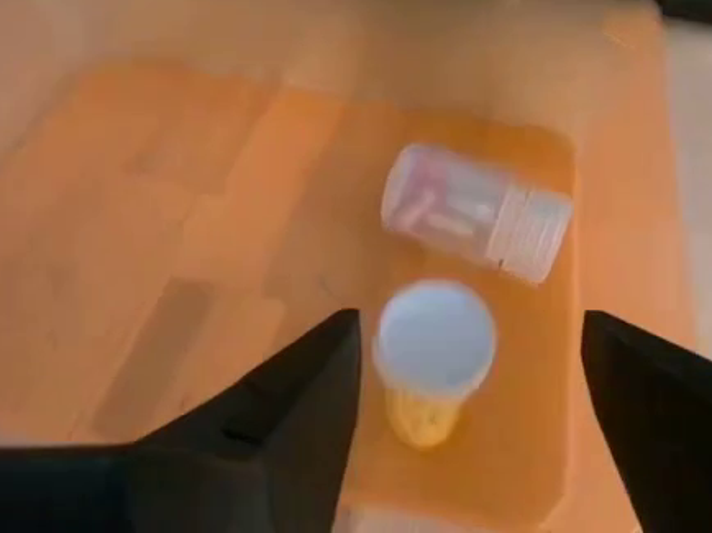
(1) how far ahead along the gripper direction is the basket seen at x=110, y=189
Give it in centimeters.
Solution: 10.9 cm more.
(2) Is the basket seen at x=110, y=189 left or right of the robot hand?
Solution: Left, as far as I can tell.
